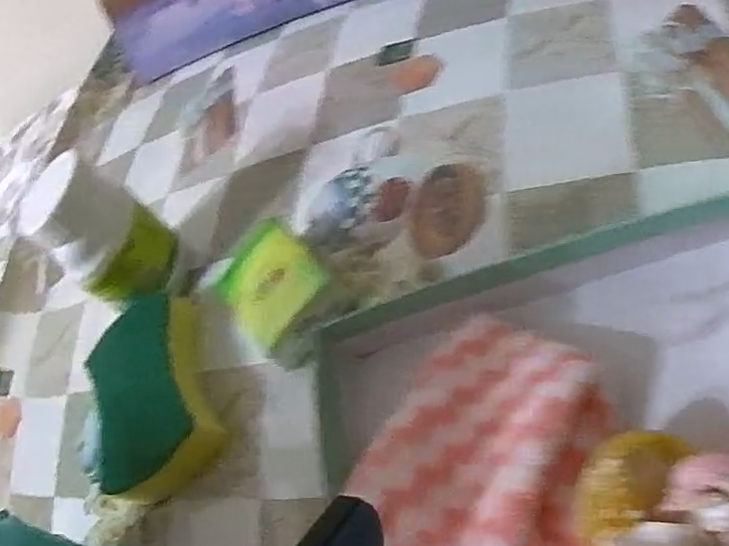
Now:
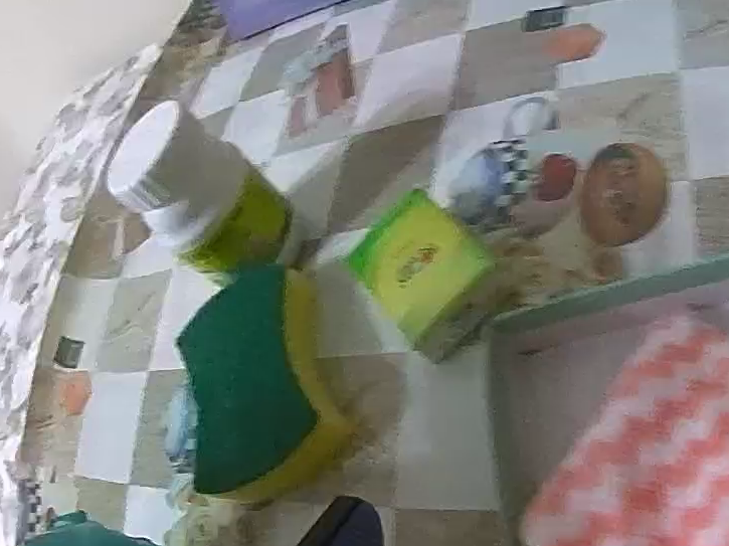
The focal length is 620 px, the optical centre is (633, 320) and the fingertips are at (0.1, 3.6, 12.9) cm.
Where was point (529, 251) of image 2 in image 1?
[368, 267]
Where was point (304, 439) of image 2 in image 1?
[182, 443]
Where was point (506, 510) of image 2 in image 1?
[330, 492]
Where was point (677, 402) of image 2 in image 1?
[467, 390]
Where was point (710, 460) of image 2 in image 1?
[490, 438]
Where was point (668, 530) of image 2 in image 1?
[455, 502]
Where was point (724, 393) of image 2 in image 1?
[506, 380]
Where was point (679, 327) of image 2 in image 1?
[474, 324]
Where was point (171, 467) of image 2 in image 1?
[86, 478]
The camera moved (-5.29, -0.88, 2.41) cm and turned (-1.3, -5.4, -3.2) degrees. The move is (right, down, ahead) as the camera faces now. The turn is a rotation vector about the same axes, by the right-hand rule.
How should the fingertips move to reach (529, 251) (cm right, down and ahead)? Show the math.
Same point in image 1: (368, 267)
Lens distortion: too large to triangulate
Depth: about 25.6 cm
Right of the camera = (x - centre x) * depth / focal length = (529 - 633) * 25.6 / 620 = -4.3 cm
Down from the camera = (y - centre y) * depth / focal length = (251 - 320) * 25.6 / 620 = -2.8 cm
Offset = (right, down, depth) - fingertips = (-4.3, -2.8, 25.6) - (0.1, 3.6, 12.9) = (-4.4, -6.4, 12.7) cm
Between the fingers? no
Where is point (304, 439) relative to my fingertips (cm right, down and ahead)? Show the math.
Same point in image 1: (182, 443)
Lens distortion: too large to triangulate
Depth: about 21.0 cm
Right of the camera: about -12.6 cm
Down from the camera: about 4.6 cm
Offset = (right, down, depth) - fingertips = (-12.6, 4.6, 21.0) - (0.1, 3.6, 12.9) = (-12.7, 1.0, 8.1) cm
Between the fingers? no
